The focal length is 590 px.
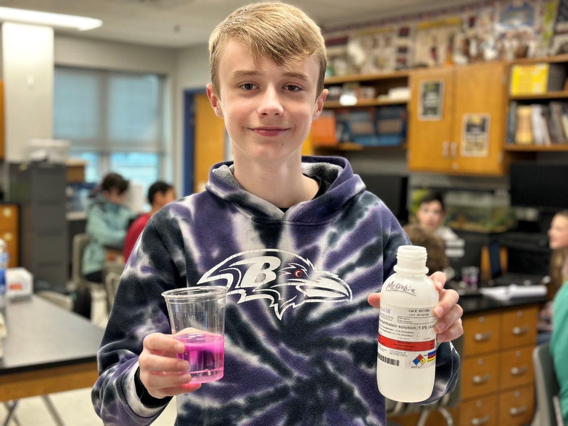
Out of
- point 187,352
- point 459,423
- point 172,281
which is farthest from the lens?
point 459,423

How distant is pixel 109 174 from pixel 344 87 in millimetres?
2827

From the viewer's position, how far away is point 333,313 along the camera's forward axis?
1061mm

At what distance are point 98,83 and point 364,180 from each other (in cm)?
529

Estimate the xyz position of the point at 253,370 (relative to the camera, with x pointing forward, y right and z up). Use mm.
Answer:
(1026, -53, -274)

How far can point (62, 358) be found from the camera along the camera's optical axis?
2.04 metres

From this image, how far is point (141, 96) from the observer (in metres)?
10.1

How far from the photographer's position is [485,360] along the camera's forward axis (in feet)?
11.1

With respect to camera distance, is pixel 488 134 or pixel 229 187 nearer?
pixel 229 187

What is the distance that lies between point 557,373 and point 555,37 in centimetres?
397

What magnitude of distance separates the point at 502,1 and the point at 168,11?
147 inches

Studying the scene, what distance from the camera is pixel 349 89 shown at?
6.73 metres

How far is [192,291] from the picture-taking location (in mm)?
966

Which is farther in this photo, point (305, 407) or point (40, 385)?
point (40, 385)

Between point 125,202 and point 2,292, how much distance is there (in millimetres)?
3613

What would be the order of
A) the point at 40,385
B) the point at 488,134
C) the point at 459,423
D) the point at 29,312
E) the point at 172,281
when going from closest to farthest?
the point at 172,281, the point at 40,385, the point at 29,312, the point at 459,423, the point at 488,134

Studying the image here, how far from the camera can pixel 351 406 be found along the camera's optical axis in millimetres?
1044

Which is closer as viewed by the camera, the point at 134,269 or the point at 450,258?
the point at 134,269

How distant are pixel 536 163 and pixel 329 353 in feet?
15.2

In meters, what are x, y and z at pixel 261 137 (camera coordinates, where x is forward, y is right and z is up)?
(1.03, -0.04, 0.13)

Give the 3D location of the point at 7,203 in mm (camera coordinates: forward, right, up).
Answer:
(6988, -3282, 111)

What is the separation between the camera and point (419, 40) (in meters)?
6.42

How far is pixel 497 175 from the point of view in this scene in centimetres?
541
